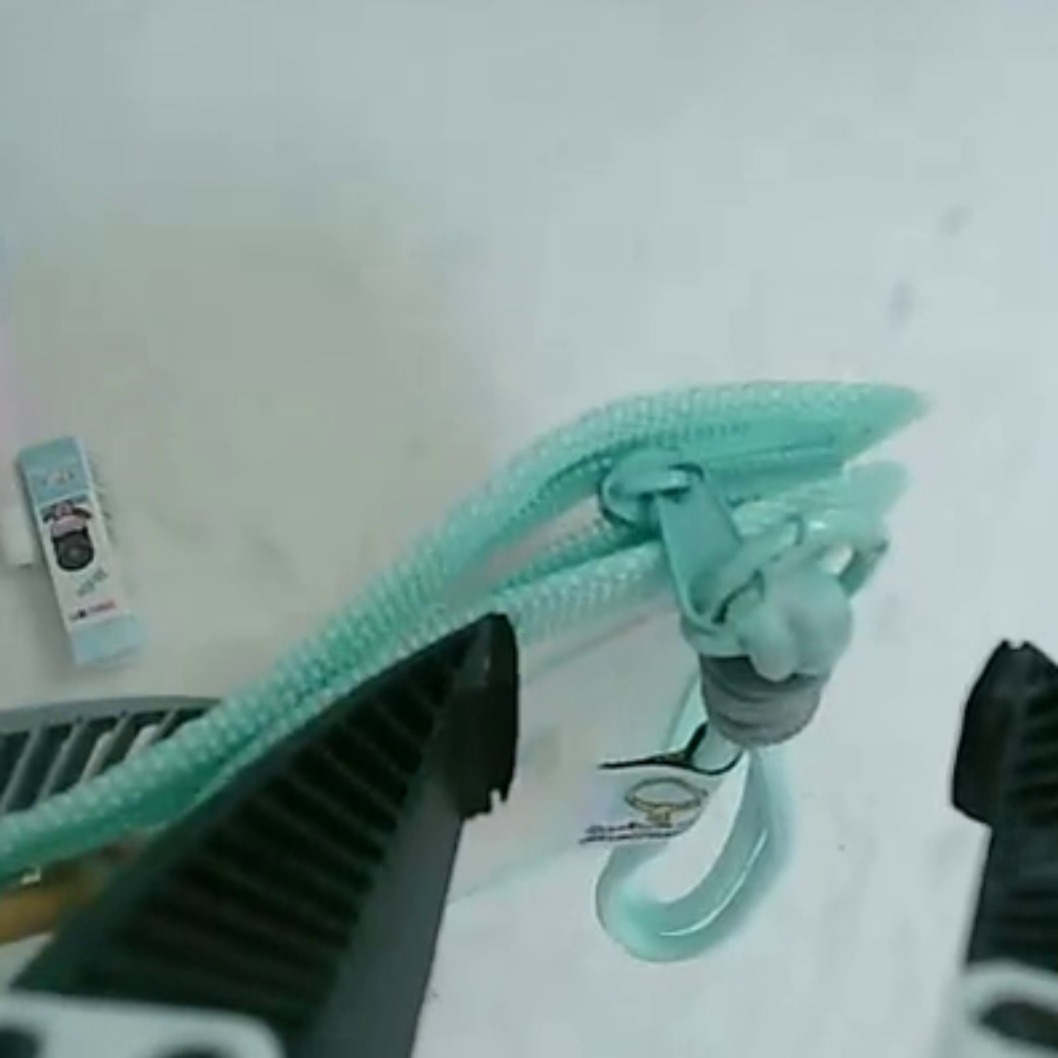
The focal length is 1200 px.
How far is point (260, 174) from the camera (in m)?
0.335
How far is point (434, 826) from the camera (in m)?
0.112
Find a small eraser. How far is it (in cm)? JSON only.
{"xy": [102, 626], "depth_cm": 31.0}
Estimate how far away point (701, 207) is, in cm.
33.9
